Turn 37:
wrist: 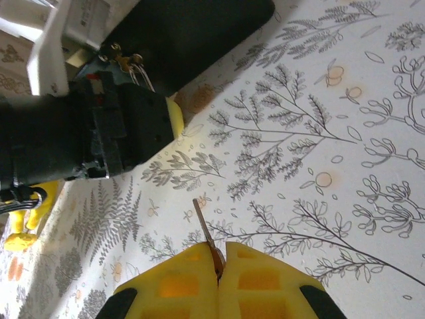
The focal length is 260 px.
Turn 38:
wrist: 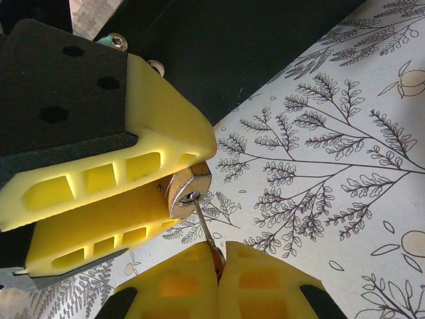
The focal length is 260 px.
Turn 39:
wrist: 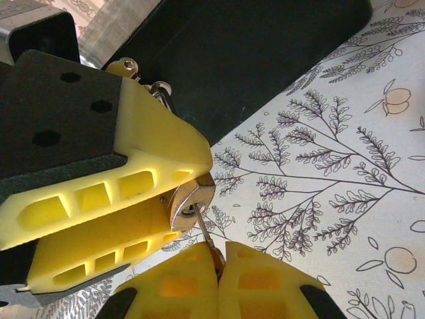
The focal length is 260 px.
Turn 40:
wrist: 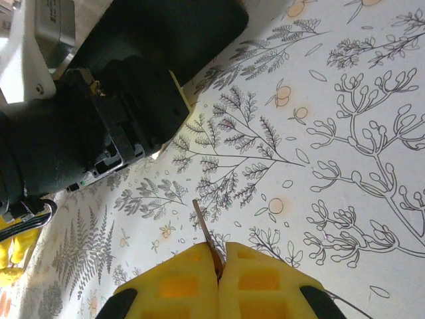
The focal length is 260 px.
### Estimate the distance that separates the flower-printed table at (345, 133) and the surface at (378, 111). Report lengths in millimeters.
17 mm

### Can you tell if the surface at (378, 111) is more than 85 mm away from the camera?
yep

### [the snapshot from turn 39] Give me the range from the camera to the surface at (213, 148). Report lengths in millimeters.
183 mm

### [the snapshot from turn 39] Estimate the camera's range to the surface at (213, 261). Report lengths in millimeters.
76 mm

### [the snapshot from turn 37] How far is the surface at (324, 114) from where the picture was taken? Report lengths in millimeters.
161 mm

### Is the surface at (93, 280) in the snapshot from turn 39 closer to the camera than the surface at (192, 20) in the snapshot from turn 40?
yep

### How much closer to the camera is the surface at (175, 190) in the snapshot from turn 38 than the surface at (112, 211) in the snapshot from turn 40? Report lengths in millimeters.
172 mm

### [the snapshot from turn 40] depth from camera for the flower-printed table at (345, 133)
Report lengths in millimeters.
129 mm

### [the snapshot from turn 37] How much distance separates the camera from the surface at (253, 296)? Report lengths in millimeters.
61 mm

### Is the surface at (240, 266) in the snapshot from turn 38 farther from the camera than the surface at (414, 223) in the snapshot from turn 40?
nope

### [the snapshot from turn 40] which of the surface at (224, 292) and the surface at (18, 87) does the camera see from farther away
the surface at (18, 87)

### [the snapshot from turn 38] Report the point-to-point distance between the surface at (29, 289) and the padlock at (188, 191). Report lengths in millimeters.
64 mm

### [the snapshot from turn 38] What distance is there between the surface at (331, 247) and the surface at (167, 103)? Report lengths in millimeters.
83 mm

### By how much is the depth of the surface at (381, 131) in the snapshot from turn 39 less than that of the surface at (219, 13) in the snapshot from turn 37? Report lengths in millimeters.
96 mm

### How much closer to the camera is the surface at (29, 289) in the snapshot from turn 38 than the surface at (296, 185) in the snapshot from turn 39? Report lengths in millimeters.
39 mm

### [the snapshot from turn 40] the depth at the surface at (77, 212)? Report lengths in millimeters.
326 mm

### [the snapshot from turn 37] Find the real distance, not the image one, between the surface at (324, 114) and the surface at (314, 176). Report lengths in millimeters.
39 mm

